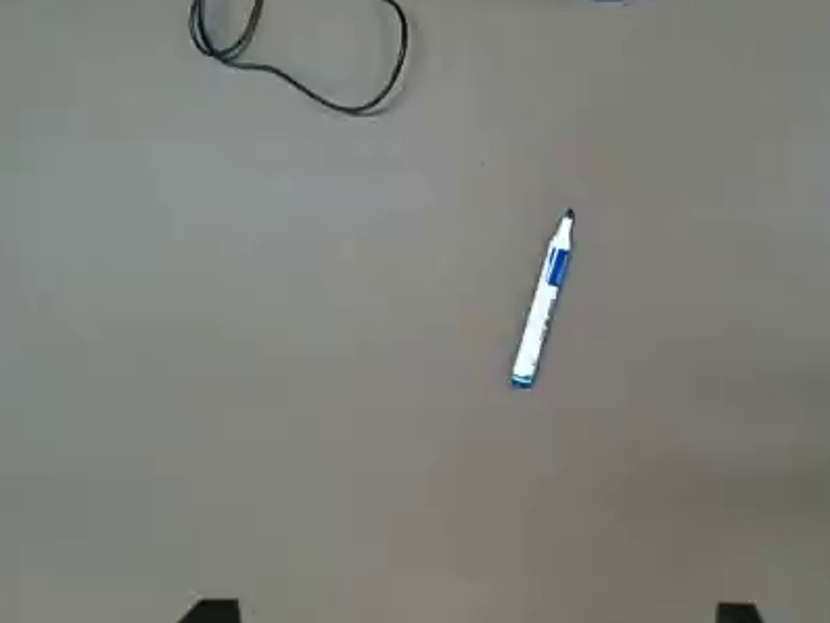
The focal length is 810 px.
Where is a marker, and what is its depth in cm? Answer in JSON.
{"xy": [557, 256], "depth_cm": 60.1}
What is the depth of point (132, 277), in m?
0.624
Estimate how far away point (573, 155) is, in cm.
60.1
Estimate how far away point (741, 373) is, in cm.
61.2
